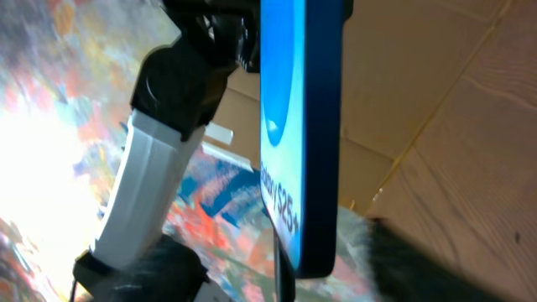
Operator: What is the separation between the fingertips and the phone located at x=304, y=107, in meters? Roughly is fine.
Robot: 0.06 meters from the fingertips.
